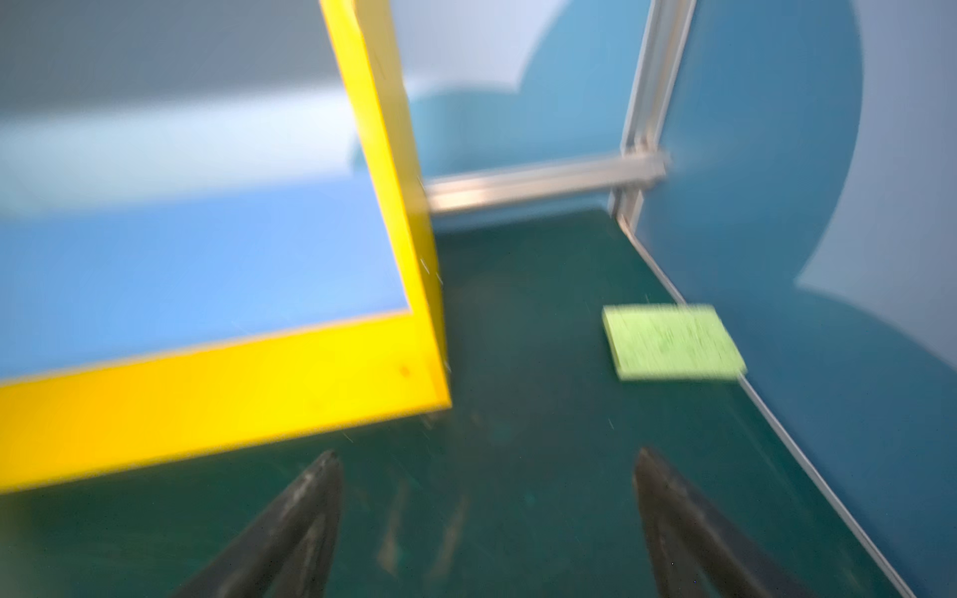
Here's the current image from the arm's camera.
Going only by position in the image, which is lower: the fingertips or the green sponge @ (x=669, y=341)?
the fingertips
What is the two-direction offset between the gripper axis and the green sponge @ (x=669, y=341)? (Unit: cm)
right 19.8, down 12.6
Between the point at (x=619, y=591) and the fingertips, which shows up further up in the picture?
the fingertips
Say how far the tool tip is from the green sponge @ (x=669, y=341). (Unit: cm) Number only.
32.1
